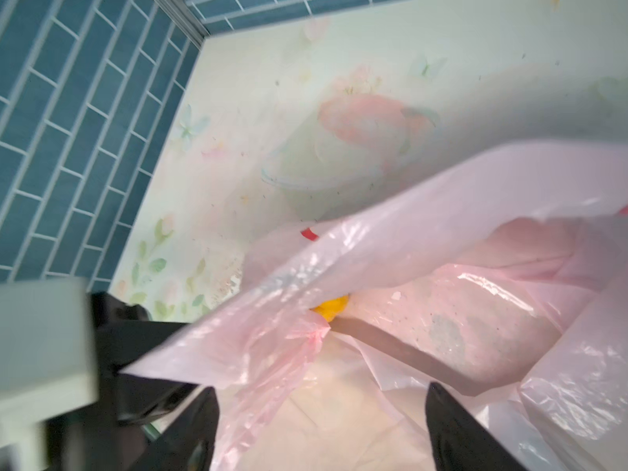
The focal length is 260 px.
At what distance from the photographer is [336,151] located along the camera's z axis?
40.0 cm

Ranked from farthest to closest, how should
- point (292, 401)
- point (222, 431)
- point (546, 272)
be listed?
point (292, 401), point (546, 272), point (222, 431)

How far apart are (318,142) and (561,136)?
0.290 meters

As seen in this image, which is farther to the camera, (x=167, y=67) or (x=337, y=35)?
(x=167, y=67)

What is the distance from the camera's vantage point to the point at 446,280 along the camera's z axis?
28.7 cm

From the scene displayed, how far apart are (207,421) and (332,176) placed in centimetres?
34.2

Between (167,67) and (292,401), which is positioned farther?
(167,67)

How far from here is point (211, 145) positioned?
21.18 inches

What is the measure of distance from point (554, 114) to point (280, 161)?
1.152ft

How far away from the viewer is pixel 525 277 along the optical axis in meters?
0.257

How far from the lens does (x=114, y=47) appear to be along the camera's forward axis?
0.539 meters

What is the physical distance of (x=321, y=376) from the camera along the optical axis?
319mm

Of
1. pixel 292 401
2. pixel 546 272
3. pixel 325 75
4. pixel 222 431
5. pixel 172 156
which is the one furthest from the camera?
pixel 172 156

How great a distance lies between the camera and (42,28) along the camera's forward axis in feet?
1.496

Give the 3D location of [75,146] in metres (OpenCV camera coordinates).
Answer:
(-0.454, -0.158, 0.518)

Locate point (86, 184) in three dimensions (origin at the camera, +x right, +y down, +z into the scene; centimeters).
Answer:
(-45.7, -9.5, 54.2)

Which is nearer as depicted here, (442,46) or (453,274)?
(453,274)

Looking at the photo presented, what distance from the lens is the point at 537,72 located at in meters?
0.303

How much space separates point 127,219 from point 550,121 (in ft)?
2.506

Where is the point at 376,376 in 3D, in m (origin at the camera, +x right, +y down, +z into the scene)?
(0.067, 0.140, 0.276)

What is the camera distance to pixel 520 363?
24.1cm

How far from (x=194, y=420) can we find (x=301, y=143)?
0.406m

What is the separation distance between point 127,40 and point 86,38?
7.2 cm
